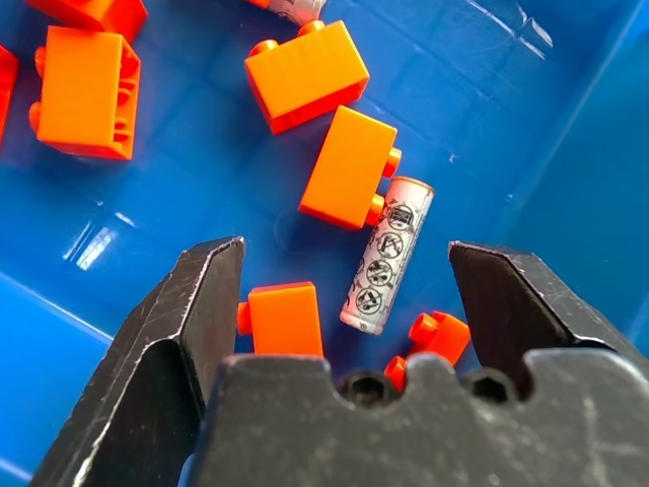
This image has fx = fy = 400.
> At what distance from the camera does point (138, 81) appear? No need to be exact. Reply in plain English.
Seen from the camera, point (138, 81) lies at a depth of 14 centimeters.
> Distance between point (216, 273) and point (171, 131) please
No need to be exact. Reply in plain English.
Point (216, 273) and point (171, 131) sit about 9 centimeters from each other.
> i need the depth for point (64, 267)
No need to be exact. Reply in plain English.
Relative to the camera, point (64, 267) sits at a depth of 14 centimeters.
> Quick one: depth of point (89, 269)? No need to be exact. Reply in plain English.
The range from the camera to point (89, 269) is 14 centimeters.
